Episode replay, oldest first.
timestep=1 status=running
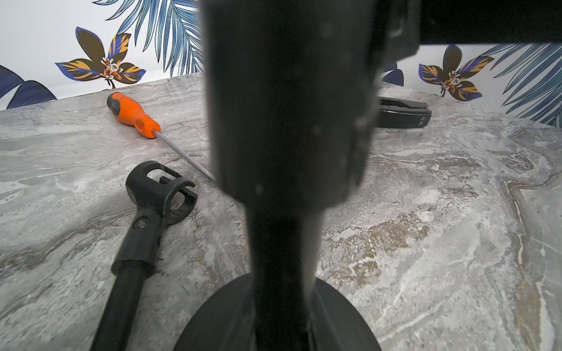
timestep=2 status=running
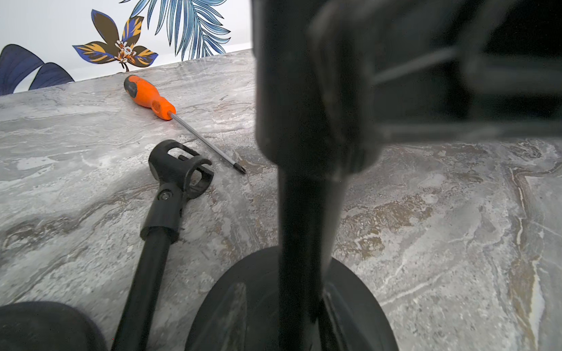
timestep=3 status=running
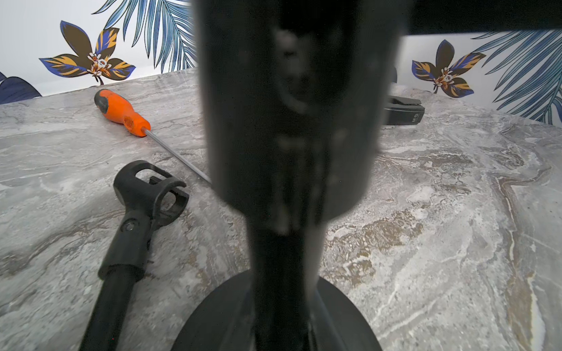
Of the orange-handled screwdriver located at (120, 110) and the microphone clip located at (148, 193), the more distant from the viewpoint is the orange-handled screwdriver.
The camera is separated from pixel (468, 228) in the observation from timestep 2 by 7.8 inches.
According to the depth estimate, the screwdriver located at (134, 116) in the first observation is 11.4 inches from the camera.
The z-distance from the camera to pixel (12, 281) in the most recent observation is 5.9 inches.
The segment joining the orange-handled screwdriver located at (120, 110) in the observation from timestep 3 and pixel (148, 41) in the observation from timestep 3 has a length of 9.8 inches.
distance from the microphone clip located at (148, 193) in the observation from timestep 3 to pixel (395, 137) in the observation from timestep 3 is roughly 12.2 inches
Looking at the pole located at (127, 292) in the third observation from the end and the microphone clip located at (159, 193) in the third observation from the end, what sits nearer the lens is the pole.
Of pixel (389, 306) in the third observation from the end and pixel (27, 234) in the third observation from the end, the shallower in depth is pixel (389, 306) in the third observation from the end.
